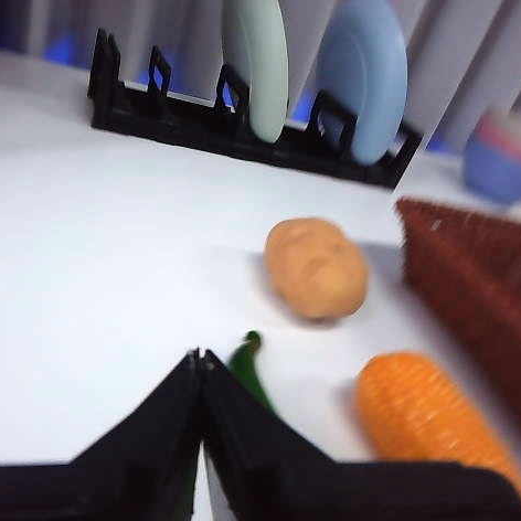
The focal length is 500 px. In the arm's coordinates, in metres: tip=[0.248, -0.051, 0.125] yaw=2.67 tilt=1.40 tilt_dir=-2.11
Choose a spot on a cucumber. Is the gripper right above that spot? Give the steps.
Cucumber: pixel (250, 370)
Where the gripper would land: below the image
Error right in the image ≈ 0.060 m
Error up in the image ≈ 0.111 m
Image right, in the arm's axes = (cos(yaw), sin(yaw)) = (cos(2.67), sin(2.67)) = (-0.891, 0.454)
Image up, in the arm's axes = (-sin(yaw), cos(yaw)) = (-0.454, -0.891)
Move = error right × image right + error up × image up = 0.060 × (-0.891, 0.454) + 0.111 × (-0.454, -0.891) = (-0.104, -0.072) m
Goal = tip + move = (0.248, -0.051) + (-0.104, -0.072) = (0.144, -0.123) m
Length of the move = √((-0.104)² + (-0.072)²) = 0.126 m
Lined up (within 0.02 m)? 0.126 ≥ 0.02, so no
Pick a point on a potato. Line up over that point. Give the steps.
Potato: pixel (316, 268)
Where the gripper would land: below the image
Error right in the image ≈ 0.097 m
Error up in the image ≈ 0.176 m
Image right, in the arm's axes = (cos(yaw), sin(yaw)) = (cos(2.67), sin(2.67)) = (-0.891, 0.454)
Image up, in the arm's axes = (-sin(yaw), cos(yaw)) = (-0.454, -0.891)
Move = error right × image right + error up × image up = 0.097 × (-0.891, 0.454) + 0.176 × (-0.454, -0.891) = (-0.166, -0.113) m
Goal = tip + move = (0.248, -0.051) + (-0.166, -0.113) = (0.082, -0.164) m
Length of the move = √((-0.166)² + (-0.113)²) = 0.201 m
Already lined up (within 0.02 m)? 0.201 ≥ 0.02, so no
